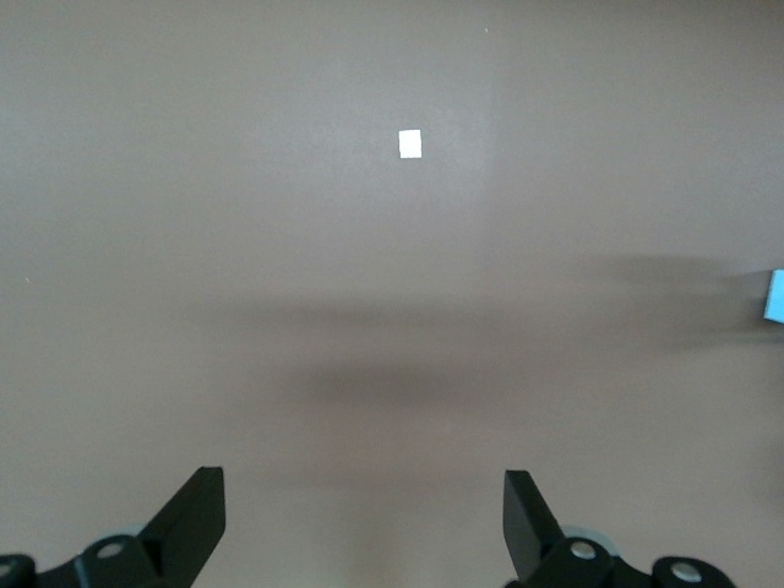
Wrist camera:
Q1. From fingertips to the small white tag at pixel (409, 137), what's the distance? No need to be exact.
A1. 44 centimeters

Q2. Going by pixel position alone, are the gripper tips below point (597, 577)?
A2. no

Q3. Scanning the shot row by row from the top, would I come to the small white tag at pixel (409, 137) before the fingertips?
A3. yes

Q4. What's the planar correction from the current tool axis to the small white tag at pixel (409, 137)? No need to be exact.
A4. 3 centimeters to the right and 21 centimeters up

